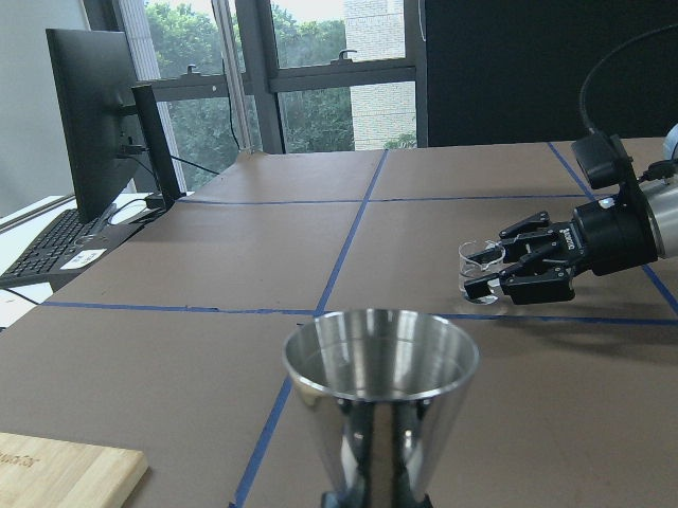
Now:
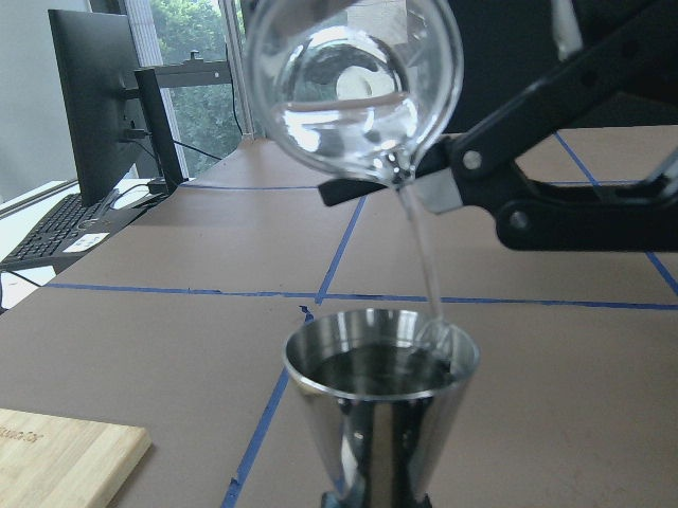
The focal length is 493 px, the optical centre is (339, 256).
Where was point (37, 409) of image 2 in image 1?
[33, 431]
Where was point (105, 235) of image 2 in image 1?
[102, 251]
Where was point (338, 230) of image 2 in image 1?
[335, 245]
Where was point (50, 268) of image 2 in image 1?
[47, 285]
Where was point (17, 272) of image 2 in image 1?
[13, 289]
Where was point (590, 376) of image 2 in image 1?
[589, 393]
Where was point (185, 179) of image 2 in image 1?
[183, 194]
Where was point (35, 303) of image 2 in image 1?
[32, 321]
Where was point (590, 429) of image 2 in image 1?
[590, 448]
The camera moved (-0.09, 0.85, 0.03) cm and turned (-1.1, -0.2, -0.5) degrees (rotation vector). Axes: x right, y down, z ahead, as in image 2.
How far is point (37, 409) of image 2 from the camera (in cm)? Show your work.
Match in image 1: (33, 431)
Lens distortion: small
Without the rotation = (33, 431) rotated by (1.1, 0.2, 0.5) degrees = (36, 417)
Shift in y = 417 - 409 = 8 px, too small to triangulate
Estimated depth: about 45.8 cm
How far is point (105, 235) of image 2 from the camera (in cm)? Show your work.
Match in image 1: (102, 251)
Lens distortion: small
Without the rotation = (102, 251) rotated by (1.1, 0.2, 0.5) degrees = (104, 239)
Shift in y = 239 - 235 = 4 px, too small to triangulate
Estimated depth: about 91.9 cm
